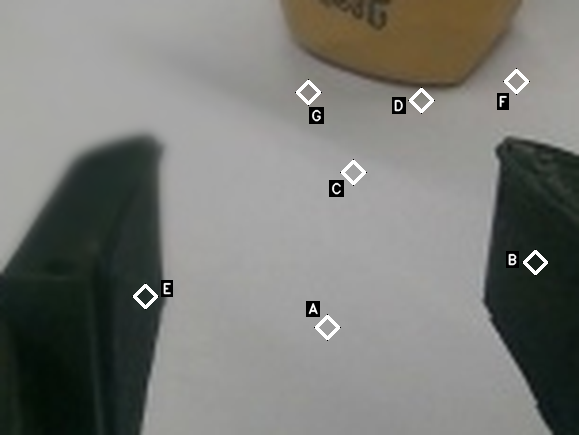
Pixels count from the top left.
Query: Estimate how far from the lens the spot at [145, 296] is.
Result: roughly 3.6 in
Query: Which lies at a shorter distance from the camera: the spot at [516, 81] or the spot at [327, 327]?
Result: the spot at [327, 327]
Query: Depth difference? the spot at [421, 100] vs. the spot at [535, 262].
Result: roughly 7.4 in
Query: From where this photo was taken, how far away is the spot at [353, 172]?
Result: roughly 10.2 in
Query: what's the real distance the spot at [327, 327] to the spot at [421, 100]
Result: roughly 3.8 in
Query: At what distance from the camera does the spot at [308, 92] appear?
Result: roughly 11.3 in
